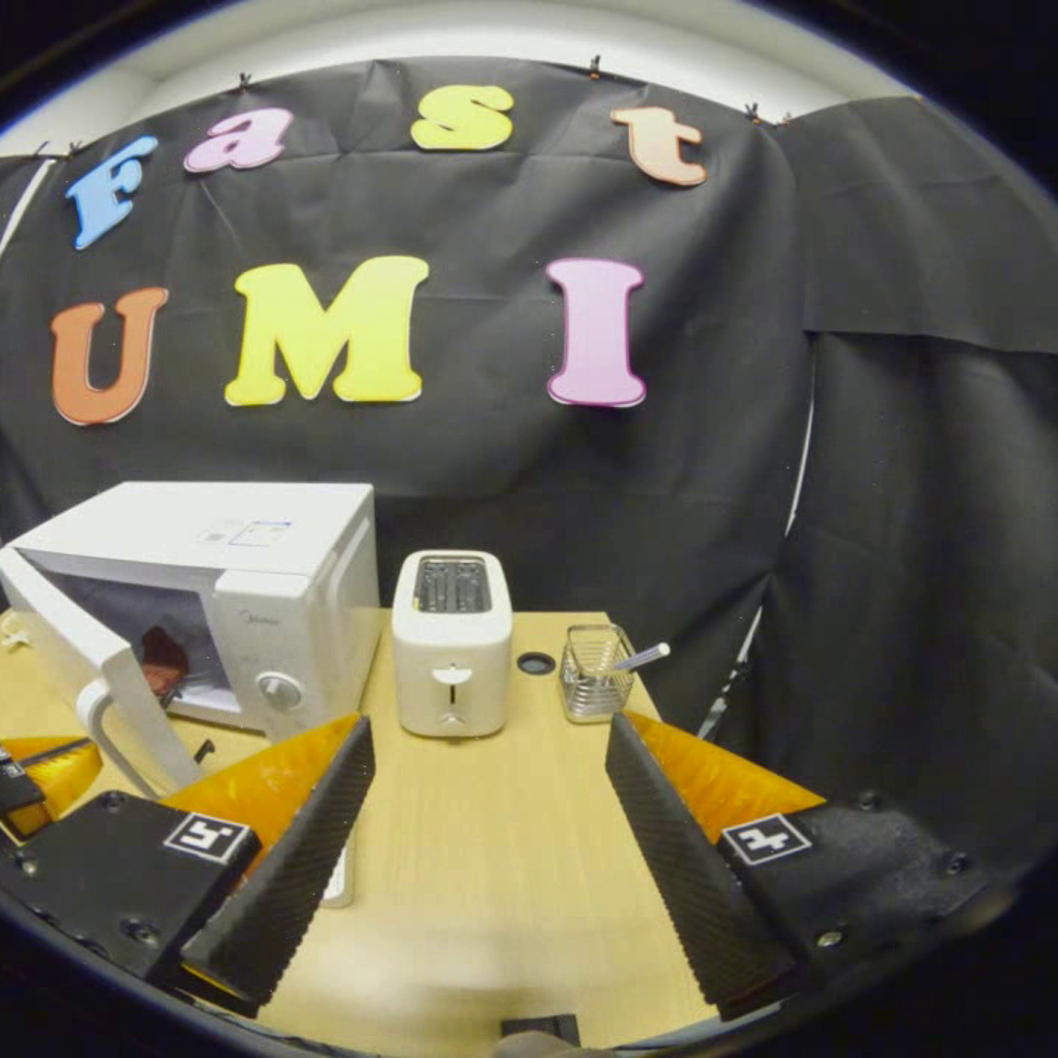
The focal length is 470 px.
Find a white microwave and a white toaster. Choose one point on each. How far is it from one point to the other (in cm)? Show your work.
White microwave: pixel (213, 575), depth ≈ 35.2 cm
White toaster: pixel (448, 597), depth ≈ 52.1 cm
Gap in the image plane ≈ 19.4 cm
Depth gap = 52.1 − 35.2 = 16.9 cm
Straight-line distance = √(gap in the image plane² + depth gap²) = √(19.4² + 16.9²) = 25.7 cm
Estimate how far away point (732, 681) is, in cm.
107.8
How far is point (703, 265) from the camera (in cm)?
65.1
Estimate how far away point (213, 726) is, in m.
0.445
